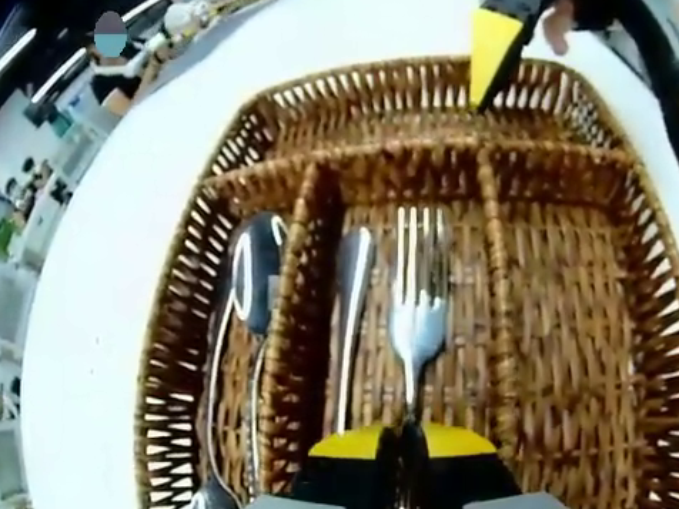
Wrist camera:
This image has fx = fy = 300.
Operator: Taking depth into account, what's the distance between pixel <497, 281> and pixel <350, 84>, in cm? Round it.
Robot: 18
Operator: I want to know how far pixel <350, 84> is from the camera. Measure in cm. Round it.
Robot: 20
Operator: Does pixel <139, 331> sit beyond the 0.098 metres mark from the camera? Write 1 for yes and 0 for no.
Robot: 1
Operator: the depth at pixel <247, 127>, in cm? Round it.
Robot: 21
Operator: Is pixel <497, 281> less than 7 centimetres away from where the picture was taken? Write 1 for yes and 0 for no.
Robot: 0
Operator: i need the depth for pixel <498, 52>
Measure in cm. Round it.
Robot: 8
